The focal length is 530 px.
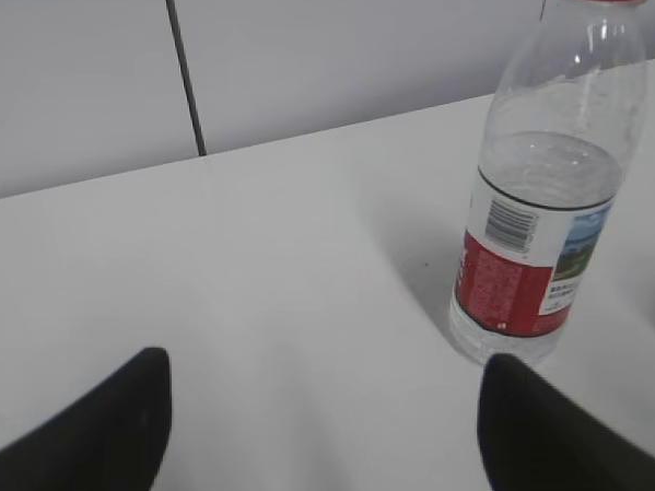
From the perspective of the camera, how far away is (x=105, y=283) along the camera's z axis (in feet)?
1.225

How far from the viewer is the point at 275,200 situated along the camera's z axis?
1.484ft

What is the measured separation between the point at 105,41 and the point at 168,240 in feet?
0.559

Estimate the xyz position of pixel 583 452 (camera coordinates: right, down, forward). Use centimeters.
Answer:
(3.8, 3.1, 8.1)

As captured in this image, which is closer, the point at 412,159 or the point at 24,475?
the point at 24,475

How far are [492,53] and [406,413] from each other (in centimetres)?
44.7

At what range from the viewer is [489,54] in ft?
1.950

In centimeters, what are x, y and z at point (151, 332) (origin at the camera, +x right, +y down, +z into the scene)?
(-11.1, 5.5, 33.9)

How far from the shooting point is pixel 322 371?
31.9 cm

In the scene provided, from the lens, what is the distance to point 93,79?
0.440 m

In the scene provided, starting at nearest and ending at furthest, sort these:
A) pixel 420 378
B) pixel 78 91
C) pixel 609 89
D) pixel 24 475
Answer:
pixel 24 475
pixel 609 89
pixel 420 378
pixel 78 91

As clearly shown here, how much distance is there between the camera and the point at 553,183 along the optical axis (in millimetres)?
228

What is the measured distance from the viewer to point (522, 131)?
0.744 ft

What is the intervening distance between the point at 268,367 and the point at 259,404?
0.081ft

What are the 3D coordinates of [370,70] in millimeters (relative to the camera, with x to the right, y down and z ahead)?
(43, -179, 546)

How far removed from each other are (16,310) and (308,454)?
21.8cm

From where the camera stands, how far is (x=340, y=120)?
0.570 m

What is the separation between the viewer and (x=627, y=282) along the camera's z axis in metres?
0.374

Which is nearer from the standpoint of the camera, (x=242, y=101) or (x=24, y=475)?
(x=24, y=475)

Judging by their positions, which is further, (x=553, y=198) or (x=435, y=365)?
(x=435, y=365)

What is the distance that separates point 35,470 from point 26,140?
0.447 metres

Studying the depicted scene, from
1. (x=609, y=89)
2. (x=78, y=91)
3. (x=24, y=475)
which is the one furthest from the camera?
(x=78, y=91)

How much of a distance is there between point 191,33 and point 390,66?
8.08 inches
